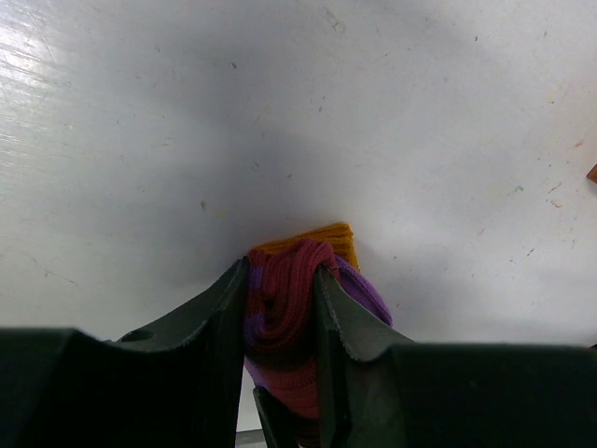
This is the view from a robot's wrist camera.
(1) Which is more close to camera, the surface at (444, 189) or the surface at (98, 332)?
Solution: surface at (98, 332)
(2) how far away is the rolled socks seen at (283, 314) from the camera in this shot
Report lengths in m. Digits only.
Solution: 0.139
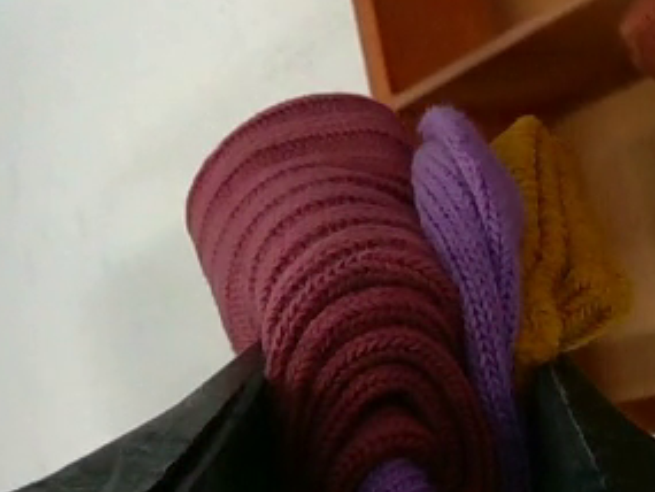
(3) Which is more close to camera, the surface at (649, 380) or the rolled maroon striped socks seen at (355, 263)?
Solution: rolled maroon striped socks seen at (355, 263)
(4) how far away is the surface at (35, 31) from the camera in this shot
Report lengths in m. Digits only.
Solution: 0.503
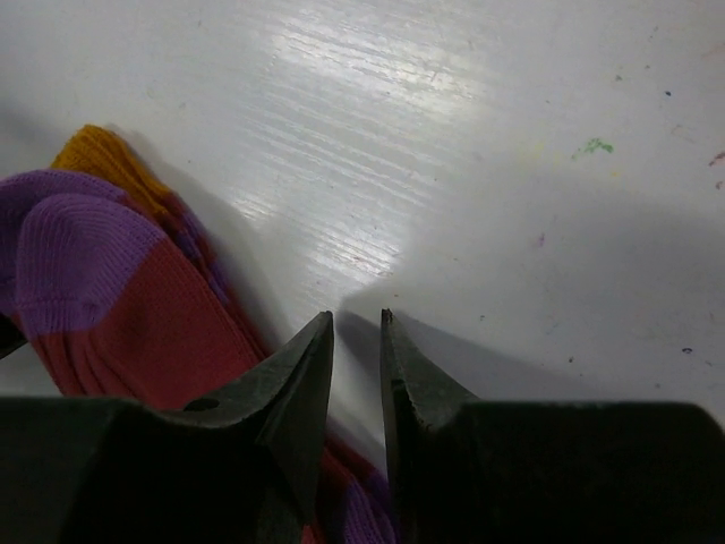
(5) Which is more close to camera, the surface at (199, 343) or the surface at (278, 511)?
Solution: surface at (278, 511)
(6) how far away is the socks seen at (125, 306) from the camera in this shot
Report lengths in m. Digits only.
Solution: 0.156
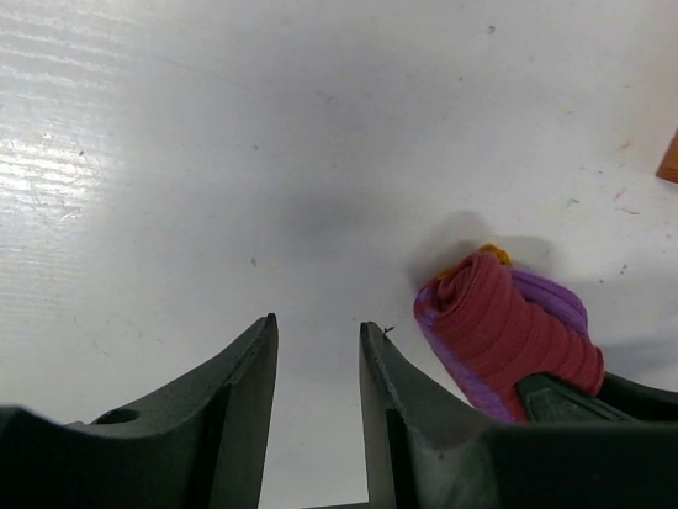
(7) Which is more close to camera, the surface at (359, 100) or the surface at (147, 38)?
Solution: surface at (147, 38)
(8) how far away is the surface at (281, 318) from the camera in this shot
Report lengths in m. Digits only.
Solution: 0.235
